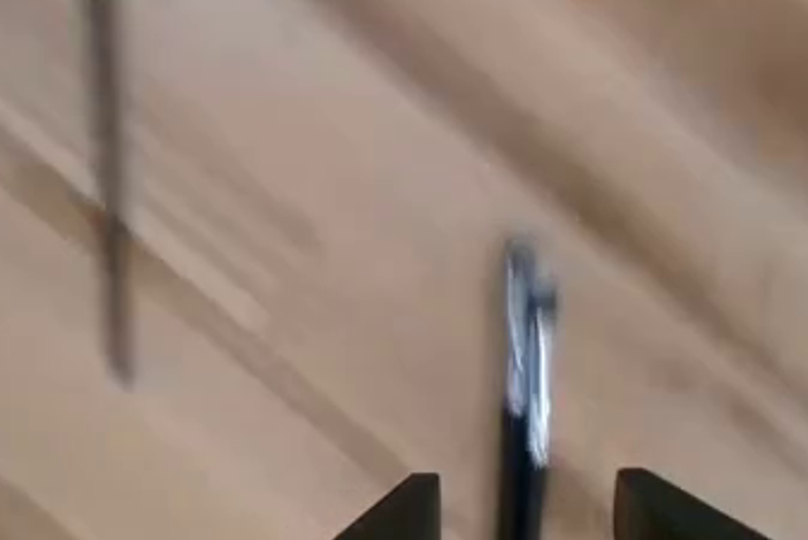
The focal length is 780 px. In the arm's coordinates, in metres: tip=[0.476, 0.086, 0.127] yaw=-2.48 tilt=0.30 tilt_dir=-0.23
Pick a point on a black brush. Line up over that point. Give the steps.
Black brush: at (516, 450)
Going straight down, the gripper lands at: (581, 373)
Offset right in the image: about -0.020 m
Offset up in the image: about -0.024 m
Image right, in the arm's axes = (cos(yaw), sin(yaw)) = (cos(-2.48), sin(-2.48)) = (-0.789, -0.614)
Image up, in the arm's axes = (-sin(yaw), cos(yaw)) = (0.614, -0.789)
Move = offset right * image right + offset up * image up = -0.020 * (-0.789, -0.614) + (-0.024) * (0.614, -0.789) = (0.001, 0.031) m
Goal = tip + move = (0.476, 0.086) + (0.001, 0.031) = (0.477, 0.117) m
Length of the move = sqrt(0.001^2 + 0.031^2) = 0.031 m
Lined up to begin with (within 0.02 m)? 0.031 >= 0.02, so no
